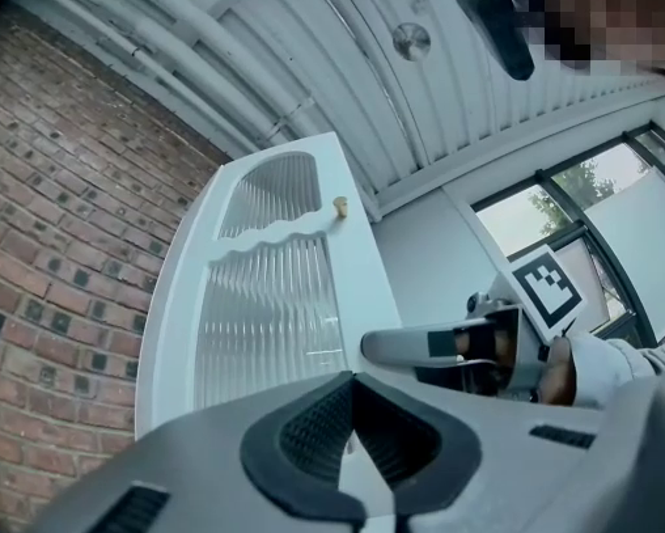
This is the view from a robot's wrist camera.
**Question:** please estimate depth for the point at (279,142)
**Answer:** 0.97 metres

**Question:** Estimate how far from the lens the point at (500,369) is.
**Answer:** 0.11 metres

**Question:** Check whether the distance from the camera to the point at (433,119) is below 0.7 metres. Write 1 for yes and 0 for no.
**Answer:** 0

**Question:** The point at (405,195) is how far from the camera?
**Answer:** 1.63 metres

